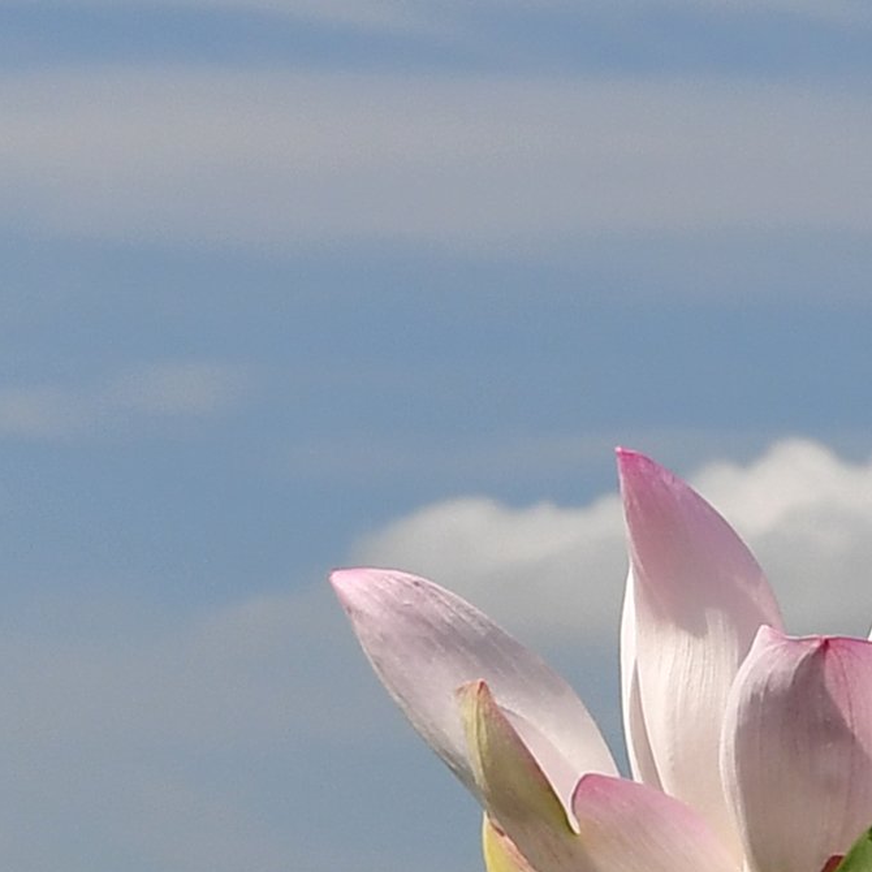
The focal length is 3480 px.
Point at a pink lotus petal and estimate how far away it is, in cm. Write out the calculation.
Location: (685, 630)
Edges: (670, 473), (725, 837)
Size in pixels = sqrt((725 - 670)^2 + (837 - 473)^2) = 368 px
Actual size: about 7.8 cm
Distance from the camera = focal length * actual size / size in pixels = 3480 * 7.8 / 368 = 73.8 cm
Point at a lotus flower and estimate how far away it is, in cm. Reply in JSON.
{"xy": [859, 742], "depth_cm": 68.8}
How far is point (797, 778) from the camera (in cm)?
69.0
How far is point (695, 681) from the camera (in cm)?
73.0
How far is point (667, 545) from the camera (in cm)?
73.4
